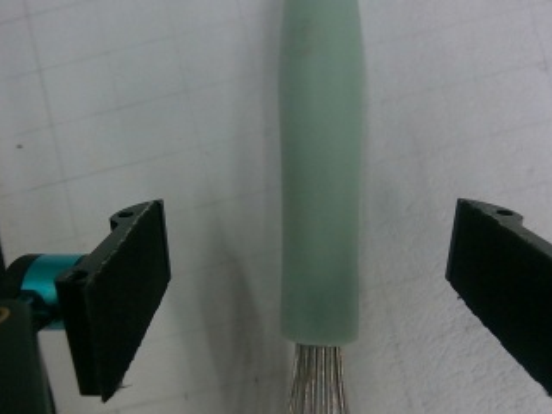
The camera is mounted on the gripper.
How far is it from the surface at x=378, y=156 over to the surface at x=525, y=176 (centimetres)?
about 4.8 cm
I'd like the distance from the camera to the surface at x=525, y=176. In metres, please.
about 0.124 m
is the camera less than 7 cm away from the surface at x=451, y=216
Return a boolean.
false
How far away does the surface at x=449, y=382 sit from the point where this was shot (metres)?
about 0.122 m
